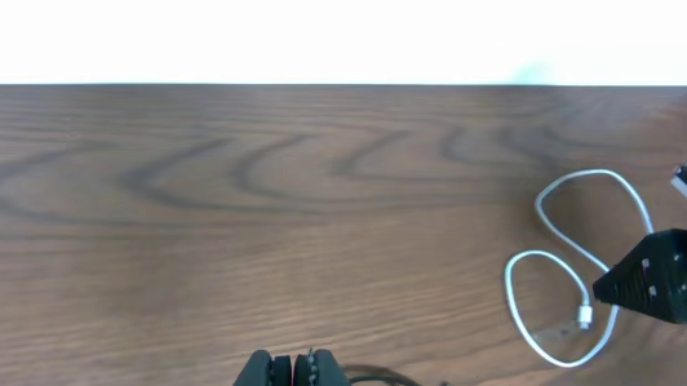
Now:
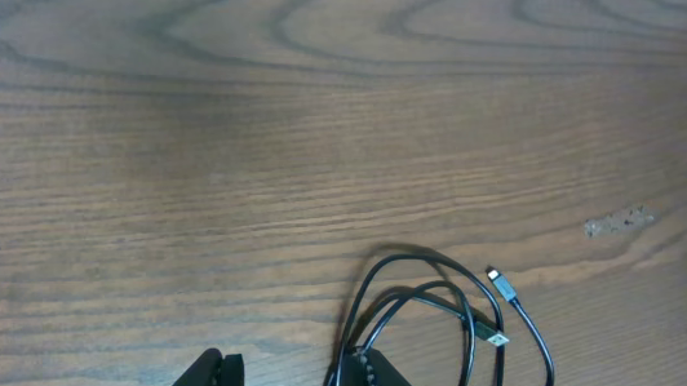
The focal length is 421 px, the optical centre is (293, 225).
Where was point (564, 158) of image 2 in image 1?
[501, 275]
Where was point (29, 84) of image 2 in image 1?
[19, 234]
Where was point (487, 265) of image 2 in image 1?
[441, 381]
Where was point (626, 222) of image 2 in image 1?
[564, 332]
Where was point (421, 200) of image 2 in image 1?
[375, 323]
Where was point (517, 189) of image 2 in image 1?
[462, 306]
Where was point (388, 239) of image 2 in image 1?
[347, 361]
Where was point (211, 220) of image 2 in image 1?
[180, 352]
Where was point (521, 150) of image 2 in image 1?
[462, 271]
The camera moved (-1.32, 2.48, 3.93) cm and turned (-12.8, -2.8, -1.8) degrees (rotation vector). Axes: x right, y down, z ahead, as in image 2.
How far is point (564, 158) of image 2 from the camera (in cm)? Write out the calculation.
Match in image 1: (501, 275)
Lens distortion: small
With the camera's turn undone = (501, 275) rotated by (12.8, 2.8, 1.8) degrees = (526, 188)
Shift in x = 526 − 564 = -38 px
Pixels from centre = 526 − 293 = 233 px
Depth = (focal length × move right − pixels from centre × move ahead) / shift = (421 × (-1.32) − 233 × 3.93) / (-38) = (-555.72 − 915.69) / (-38) = -1471.41 / (-38) = 38.7 cm
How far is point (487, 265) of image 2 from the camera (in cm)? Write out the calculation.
Match in image 1: (441, 381)
Lens distortion: small
With the camera's turn undone = (441, 381) rotated by (12.8, 2.8, 1.8) degrees = (452, 287)
Shift in x = 452 − 487 = -35 px
Pixels from centre = 452 − 293 = 159 px
Depth = (focal length × move right − pixels from centre × move ahead) / shift = (421 × (-1.32) − 159 × 3.93) / (-35) = (-555.72 − 624.87) / (-35) = -1180.59 / (-35) = 33.7 cm
